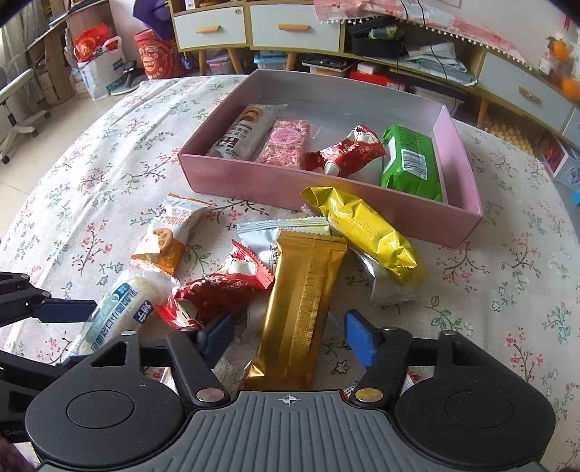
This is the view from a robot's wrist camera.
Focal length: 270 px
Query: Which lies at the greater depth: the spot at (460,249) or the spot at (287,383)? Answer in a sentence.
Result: My answer is the spot at (460,249).
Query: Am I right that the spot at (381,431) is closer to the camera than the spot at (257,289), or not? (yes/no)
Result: Yes
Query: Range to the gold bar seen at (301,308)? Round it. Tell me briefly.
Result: About 15 centimeters from the camera.
